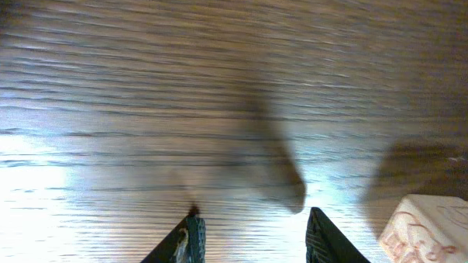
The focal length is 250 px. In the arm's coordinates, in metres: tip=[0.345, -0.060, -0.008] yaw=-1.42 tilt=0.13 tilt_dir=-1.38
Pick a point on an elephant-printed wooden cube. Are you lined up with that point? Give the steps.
Elephant-printed wooden cube: pixel (437, 235)
Spot straight below the gripper: (242, 218)
Gap right in the picture ≈ 0.070 m
Gap up in the picture ≈ 0.001 m
Picture right, in the arm's axes = (cos(yaw), sin(yaw)) = (cos(-1.42), sin(-1.42)) = (0.150, -0.989)
Picture up, in the arm's axes = (-sin(yaw), cos(yaw)) = (0.989, 0.150)
Move = gap right · picture right + gap up · picture up = 0.070 · (0.150, -0.989) + 0.001 · (0.989, 0.150) = (0.011, -0.069) m
New position = tip + move = (0.345, -0.060) + (0.011, -0.069) = (0.356, -0.129) m
Length of the move = √(0.011² + (-0.069)²) = 0.070 m
Lined up (within 0.02 m)? 0.070 ≥ 0.02, so no
